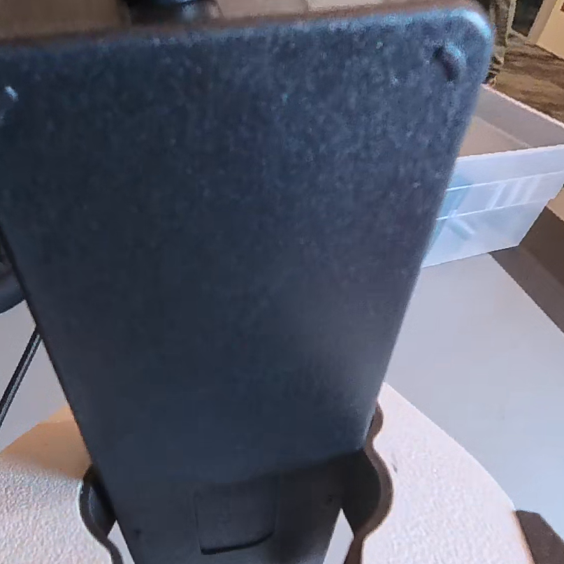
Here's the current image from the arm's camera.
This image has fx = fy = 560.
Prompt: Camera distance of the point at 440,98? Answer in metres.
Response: 0.061 m

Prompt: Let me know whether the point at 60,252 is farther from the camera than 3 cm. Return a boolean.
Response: true

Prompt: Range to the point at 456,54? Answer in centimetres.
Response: 5.9 cm

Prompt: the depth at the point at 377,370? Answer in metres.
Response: 0.084 m

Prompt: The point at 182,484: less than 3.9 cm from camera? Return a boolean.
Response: false

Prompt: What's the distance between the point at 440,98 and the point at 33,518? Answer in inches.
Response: 3.0 in

